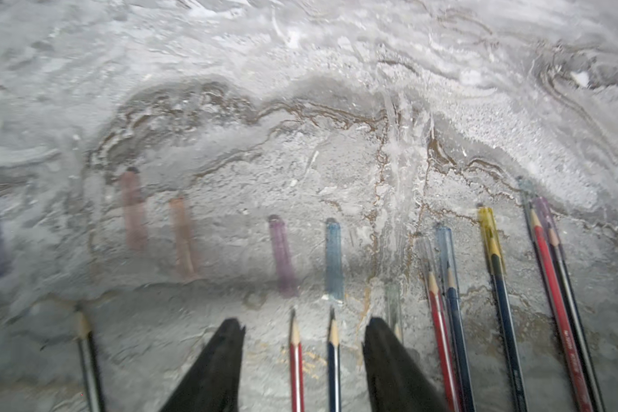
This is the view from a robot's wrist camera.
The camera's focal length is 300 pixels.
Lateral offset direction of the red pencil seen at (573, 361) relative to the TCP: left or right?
Right.
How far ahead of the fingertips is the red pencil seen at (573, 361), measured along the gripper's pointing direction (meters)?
0.068 metres.
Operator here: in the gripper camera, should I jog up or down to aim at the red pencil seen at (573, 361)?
Down.
